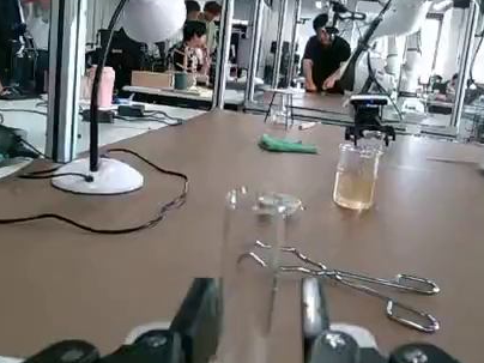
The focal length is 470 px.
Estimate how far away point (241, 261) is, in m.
0.142
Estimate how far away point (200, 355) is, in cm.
12.7
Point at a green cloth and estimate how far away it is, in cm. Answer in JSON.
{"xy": [273, 144], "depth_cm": 123.9}
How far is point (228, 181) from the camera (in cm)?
86.0
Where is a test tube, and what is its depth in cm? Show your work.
Location: (254, 216)
Endpoints: (222, 309), (271, 314)
Size in the image = √((271 − 222)² + (314 − 309)²) = 49 px
Real size ≈ 1.5 cm
Distance from the camera = focal length × real size ÷ size in the image = 470 × 1.5 ÷ 49 = 14.4 cm
